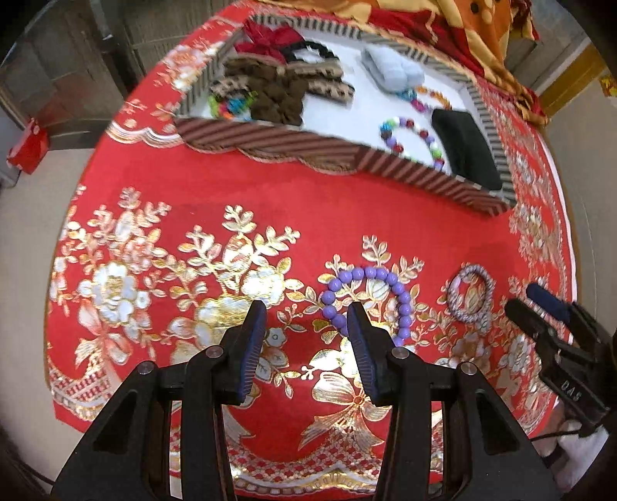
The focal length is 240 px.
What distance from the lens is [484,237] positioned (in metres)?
0.198

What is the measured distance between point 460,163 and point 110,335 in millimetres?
354

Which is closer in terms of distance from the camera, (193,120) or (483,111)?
(193,120)

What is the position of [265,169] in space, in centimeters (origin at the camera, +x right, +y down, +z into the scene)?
(-3.1, -6.5, 17.9)

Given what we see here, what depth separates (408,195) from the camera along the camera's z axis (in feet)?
0.630

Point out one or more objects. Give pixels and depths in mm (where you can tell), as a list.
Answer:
- grey woven bracelet (472, 294)
- purple bead bracelet (368, 298)
- striped tray (385, 165): 171 mm

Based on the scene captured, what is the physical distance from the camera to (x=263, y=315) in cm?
11.7

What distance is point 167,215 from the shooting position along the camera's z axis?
16.1 centimetres

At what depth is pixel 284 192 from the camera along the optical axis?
17.6 centimetres

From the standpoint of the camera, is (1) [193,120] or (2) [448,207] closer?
(1) [193,120]

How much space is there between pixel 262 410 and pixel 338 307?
0.308 feet

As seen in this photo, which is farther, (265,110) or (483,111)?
(483,111)

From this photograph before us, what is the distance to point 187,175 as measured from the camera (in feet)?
0.556

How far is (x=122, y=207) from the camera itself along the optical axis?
0.156 metres

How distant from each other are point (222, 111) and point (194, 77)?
0.331 feet

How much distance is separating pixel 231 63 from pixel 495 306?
35.6 cm

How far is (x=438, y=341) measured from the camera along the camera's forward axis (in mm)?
168

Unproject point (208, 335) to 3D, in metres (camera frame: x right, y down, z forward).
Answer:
(-0.067, 0.057, 0.148)
